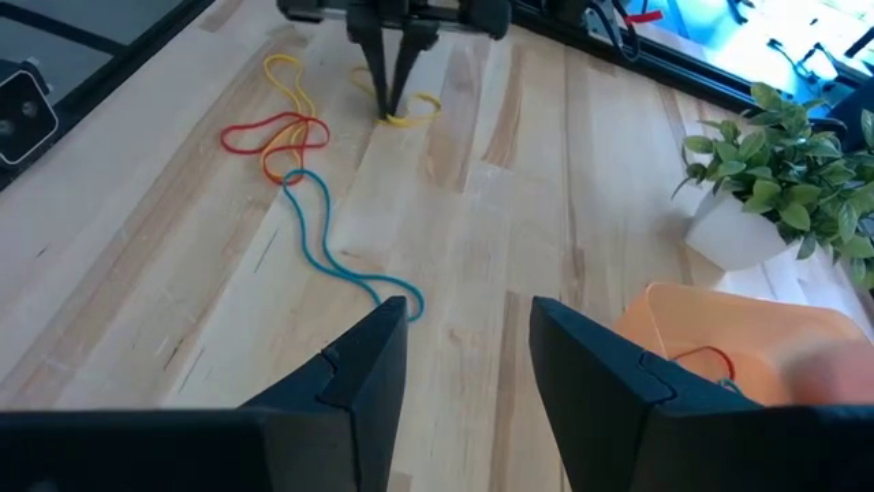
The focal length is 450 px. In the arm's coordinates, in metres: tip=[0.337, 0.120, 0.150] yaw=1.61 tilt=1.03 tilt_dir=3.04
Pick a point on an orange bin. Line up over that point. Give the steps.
Orange bin: at (693, 323)
Spot straight below the gripper: (383, 461)
Gap right in the image ≈ 0.215 m
Gap up in the image ≈ 0.098 m
Image right, in the arm's axes = (cos(yaw), sin(yaw)) = (cos(1.61), sin(1.61)) = (-0.039, 0.999)
Image up, in the arm's axes = (-sin(yaw), cos(yaw)) = (-0.999, -0.039)
Move = gap right × image right + gap up × image up = 0.215 × (-0.039, 0.999) + 0.098 × (-0.999, -0.039) = (-0.106, 0.211) m
Target = tip + move = (0.337, 0.120) + (-0.106, 0.211) = (0.231, 0.331) m
Length of the move = √((-0.106)² + 0.211²) = 0.236 m
Already lined up (within 0.02 m)? 0.236 ≥ 0.02, so no
